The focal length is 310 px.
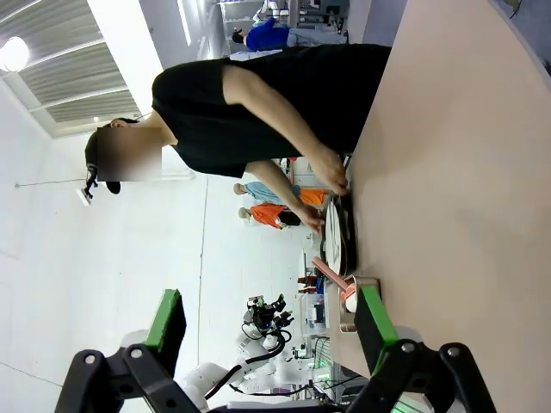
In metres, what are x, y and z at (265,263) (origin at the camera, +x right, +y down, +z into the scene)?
(-0.187, 0.855, 5.165)

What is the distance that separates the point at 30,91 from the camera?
3581 millimetres

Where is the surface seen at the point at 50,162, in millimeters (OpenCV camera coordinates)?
(-3683, -818, 4094)

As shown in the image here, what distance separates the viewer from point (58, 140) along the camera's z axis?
14.471ft

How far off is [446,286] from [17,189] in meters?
4.964

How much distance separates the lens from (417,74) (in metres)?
0.417

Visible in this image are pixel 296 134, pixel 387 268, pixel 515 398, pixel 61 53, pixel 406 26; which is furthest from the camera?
pixel 61 53

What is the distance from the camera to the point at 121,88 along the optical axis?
12.984 ft

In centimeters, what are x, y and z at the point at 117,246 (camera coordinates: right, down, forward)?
(-259.8, 55.6, 462.8)

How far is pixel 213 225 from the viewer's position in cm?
522.9

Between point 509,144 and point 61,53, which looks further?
point 61,53

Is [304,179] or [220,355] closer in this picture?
[220,355]

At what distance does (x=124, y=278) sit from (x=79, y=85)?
3.077m

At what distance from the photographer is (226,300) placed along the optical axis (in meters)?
4.827

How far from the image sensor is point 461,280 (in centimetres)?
32.2

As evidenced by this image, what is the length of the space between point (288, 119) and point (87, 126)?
201.10 inches

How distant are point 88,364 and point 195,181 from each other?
558.9cm

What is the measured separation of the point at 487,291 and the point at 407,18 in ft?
1.423

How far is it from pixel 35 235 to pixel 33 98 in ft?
7.256

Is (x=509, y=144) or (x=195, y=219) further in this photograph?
(x=195, y=219)

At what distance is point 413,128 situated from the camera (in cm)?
45.4

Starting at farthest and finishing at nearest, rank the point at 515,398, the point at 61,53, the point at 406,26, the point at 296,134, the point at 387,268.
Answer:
1. the point at 61,53
2. the point at 296,134
3. the point at 387,268
4. the point at 406,26
5. the point at 515,398

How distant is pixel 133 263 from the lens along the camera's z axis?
4.603m
